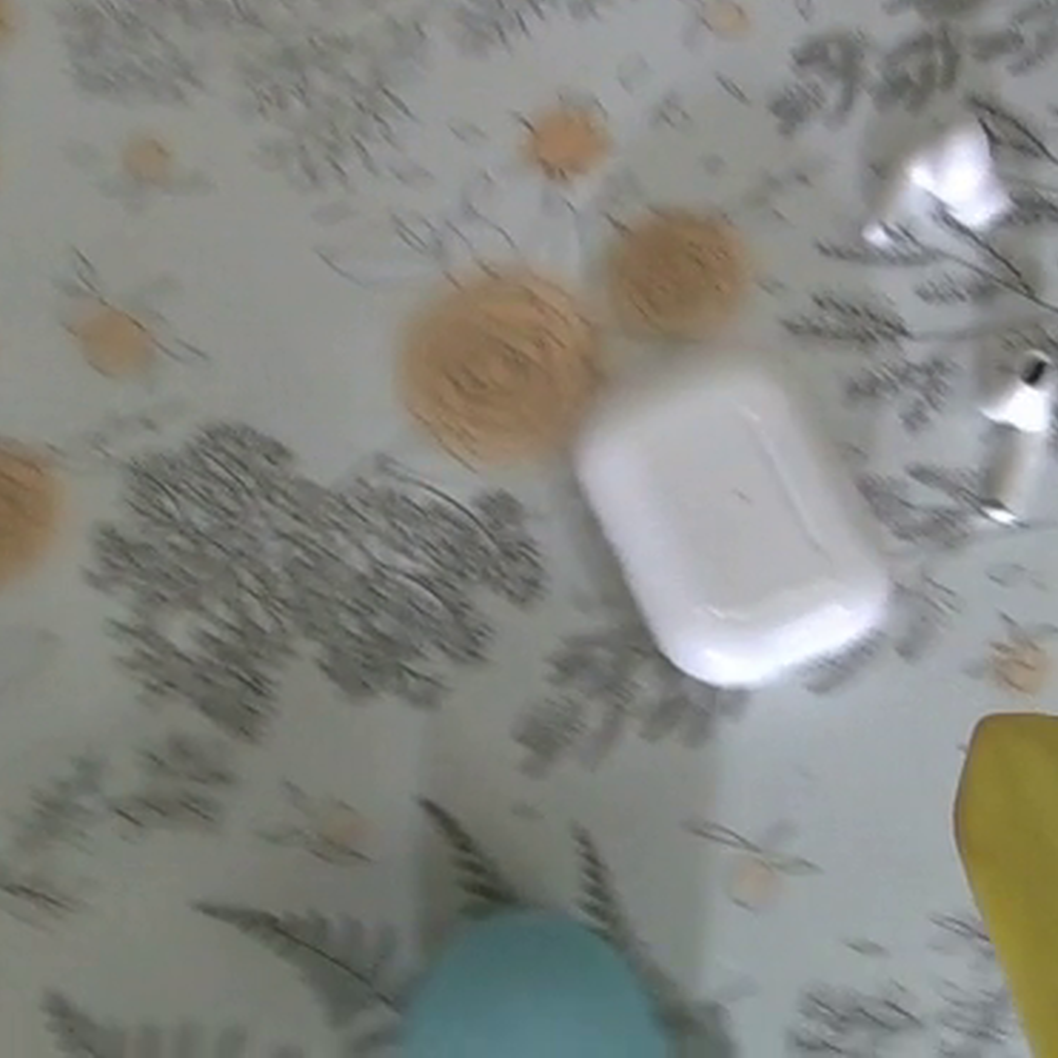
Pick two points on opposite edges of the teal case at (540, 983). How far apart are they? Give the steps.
True size ≈ 3.7 cm
Opposite edges: (417, 983), (645, 983)
Size in the image = 645 − 417 = 228 px
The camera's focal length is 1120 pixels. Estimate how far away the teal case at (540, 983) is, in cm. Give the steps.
Distance from the camera = focal length × true size / size in the image = 1120 × 3.7 / 228 = 18.2 cm
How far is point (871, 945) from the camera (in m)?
0.190
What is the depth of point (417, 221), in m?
0.236
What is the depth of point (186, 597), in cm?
21.2
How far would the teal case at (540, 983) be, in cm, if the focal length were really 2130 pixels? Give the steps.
Distance from the camera = focal length × true size / size in the image = 2130 × 3.7 / 228 = 34.6 cm
